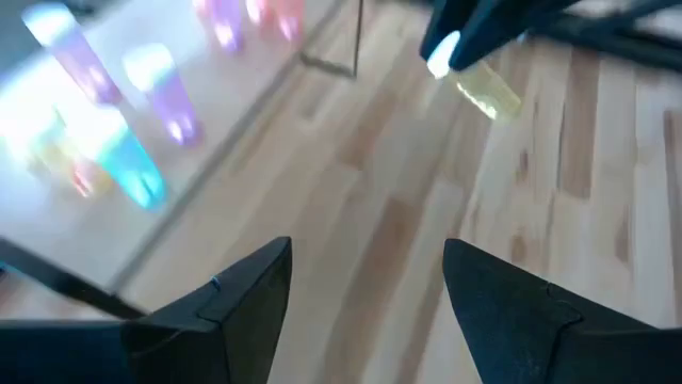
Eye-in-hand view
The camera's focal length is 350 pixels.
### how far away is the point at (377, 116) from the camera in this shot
18.5 inches.

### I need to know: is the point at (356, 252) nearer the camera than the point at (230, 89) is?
No.

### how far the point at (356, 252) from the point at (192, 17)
11.1 inches.

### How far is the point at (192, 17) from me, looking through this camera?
12.9 inches.

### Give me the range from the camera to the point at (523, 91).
19.8 inches.

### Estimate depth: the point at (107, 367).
1.4 inches.

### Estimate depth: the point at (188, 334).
1.8 inches.

